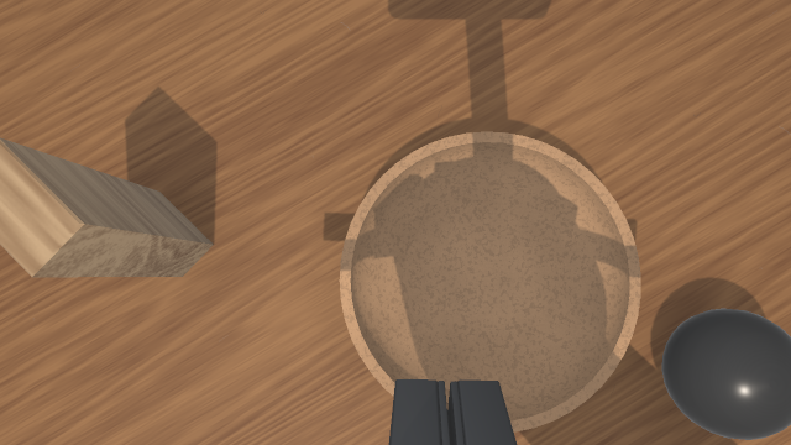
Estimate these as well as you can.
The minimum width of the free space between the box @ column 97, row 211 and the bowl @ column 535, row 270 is 2.8 inches.
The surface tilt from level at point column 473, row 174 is 43°.
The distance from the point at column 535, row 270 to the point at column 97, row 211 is 7.7 inches.
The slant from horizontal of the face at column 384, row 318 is 43°.
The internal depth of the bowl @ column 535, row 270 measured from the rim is 1.2 inches.
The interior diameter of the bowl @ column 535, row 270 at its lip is 4.9 inches.
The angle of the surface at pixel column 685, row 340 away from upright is 12°.
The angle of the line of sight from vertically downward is 6°.
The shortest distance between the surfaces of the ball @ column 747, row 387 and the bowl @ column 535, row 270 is 0.9 inches.
